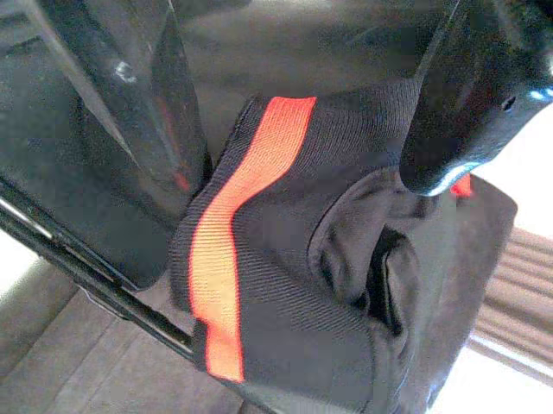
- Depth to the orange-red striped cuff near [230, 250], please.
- about 89 mm
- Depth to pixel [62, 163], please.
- about 303 mm
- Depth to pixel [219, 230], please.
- about 89 mm
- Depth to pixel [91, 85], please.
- about 57 mm
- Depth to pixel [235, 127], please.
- about 93 mm
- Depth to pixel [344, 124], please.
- about 105 mm
